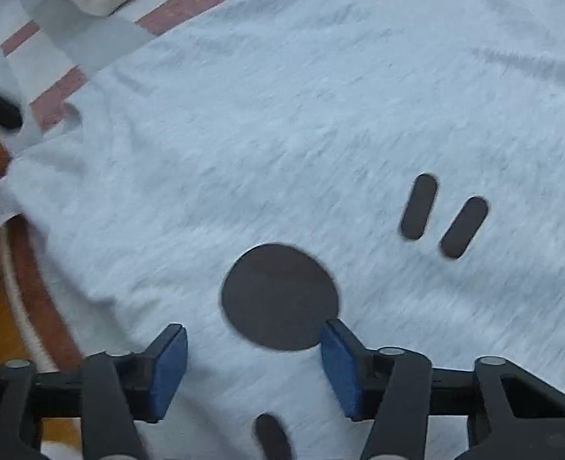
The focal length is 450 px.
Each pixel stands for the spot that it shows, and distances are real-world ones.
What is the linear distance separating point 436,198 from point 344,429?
0.294 ft

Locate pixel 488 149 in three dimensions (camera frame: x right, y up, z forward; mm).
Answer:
(83, 32, 170)

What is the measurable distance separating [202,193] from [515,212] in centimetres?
12.8

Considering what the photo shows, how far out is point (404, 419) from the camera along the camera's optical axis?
70mm

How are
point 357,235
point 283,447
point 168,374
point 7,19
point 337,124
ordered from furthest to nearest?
point 7,19 → point 337,124 → point 357,235 → point 283,447 → point 168,374

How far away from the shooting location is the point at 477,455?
0.058 meters

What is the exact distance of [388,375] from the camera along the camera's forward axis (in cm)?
9.7

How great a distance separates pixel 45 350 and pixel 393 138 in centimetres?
18.1

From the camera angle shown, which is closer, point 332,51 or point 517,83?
point 517,83

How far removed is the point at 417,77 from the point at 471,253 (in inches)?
3.83

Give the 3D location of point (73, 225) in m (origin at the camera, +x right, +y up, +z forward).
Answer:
(-0.101, 0.002, 0.207)

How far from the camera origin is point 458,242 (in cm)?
15.5

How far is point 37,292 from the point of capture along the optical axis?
20.8 cm

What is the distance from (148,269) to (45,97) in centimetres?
23.3

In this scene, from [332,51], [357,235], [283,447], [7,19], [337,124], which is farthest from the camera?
[7,19]

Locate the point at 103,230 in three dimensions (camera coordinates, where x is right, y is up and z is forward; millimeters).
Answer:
(-82, 0, 201)

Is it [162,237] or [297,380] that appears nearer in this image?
[297,380]

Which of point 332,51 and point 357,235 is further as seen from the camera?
point 332,51

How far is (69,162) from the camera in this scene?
23.5 centimetres

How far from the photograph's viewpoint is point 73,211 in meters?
0.213

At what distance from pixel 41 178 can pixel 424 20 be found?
232mm

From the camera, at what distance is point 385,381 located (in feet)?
0.310

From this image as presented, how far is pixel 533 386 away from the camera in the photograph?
7.8 cm
